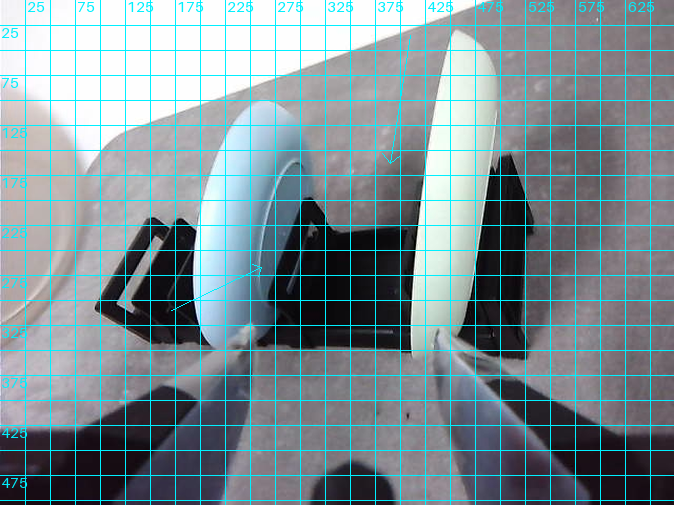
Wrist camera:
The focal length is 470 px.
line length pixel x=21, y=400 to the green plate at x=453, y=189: 0.611 m
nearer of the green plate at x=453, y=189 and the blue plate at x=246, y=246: the green plate
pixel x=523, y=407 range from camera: 0.088 m
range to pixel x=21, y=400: 0.579 m
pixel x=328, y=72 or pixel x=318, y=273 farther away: pixel x=328, y=72
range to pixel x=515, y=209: 0.338 m
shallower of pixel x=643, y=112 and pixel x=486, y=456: pixel x=486, y=456
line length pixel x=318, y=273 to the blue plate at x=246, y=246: 0.139 m
